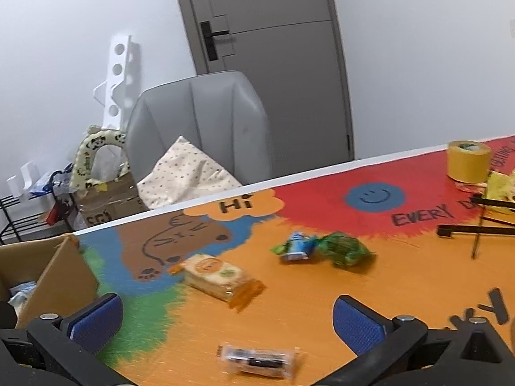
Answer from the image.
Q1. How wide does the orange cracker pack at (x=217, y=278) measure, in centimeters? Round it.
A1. 4 cm

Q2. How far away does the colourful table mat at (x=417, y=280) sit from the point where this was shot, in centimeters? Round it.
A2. 31 cm

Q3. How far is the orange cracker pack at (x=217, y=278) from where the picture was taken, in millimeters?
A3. 352 mm

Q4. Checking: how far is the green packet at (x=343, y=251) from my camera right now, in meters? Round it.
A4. 0.34 m

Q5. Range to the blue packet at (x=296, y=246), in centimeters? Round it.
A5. 37 cm

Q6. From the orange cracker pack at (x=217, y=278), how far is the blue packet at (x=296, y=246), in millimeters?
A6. 96 mm

